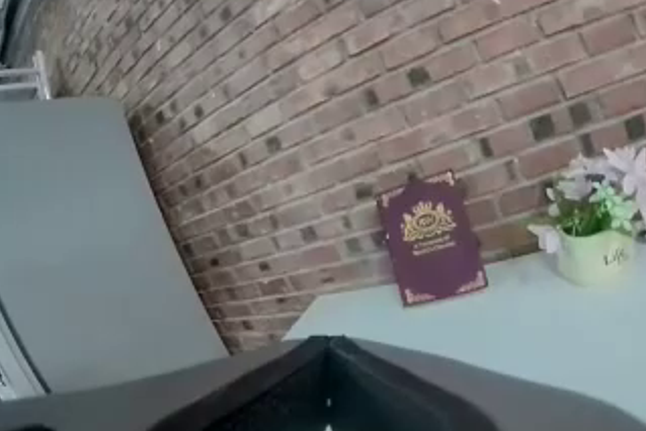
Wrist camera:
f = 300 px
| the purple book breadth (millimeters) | 149 |
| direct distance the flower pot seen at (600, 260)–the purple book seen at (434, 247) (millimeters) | 267 |
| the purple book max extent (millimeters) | 216 |
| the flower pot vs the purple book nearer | flower pot |
